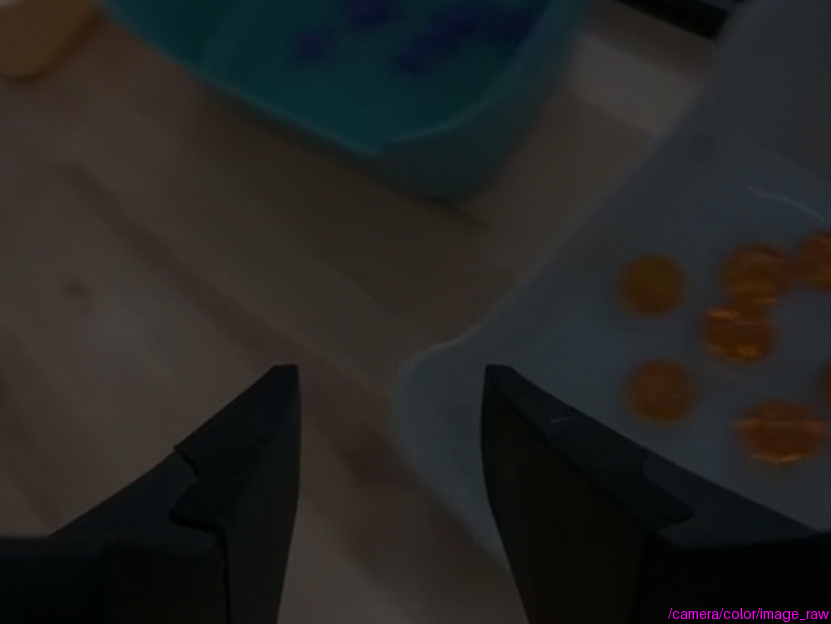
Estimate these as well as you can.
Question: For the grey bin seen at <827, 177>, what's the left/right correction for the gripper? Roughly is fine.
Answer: Best guess: 17 centimetres to the right.

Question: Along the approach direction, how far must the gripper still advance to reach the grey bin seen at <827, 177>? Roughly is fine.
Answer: Roughly 14 centimetres.

